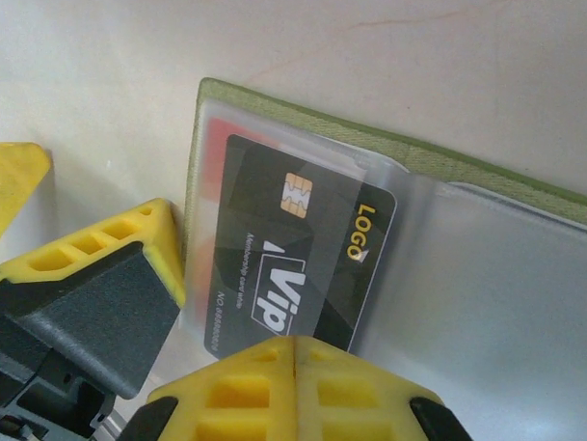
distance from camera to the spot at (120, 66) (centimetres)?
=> 15.0 cm
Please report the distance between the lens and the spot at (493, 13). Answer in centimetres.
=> 8.0 cm
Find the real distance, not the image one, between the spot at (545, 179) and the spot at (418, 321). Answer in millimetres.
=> 47 mm
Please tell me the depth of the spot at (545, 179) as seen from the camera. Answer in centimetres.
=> 8.4 cm
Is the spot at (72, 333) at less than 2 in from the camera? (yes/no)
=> no
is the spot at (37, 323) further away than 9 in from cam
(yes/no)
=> no
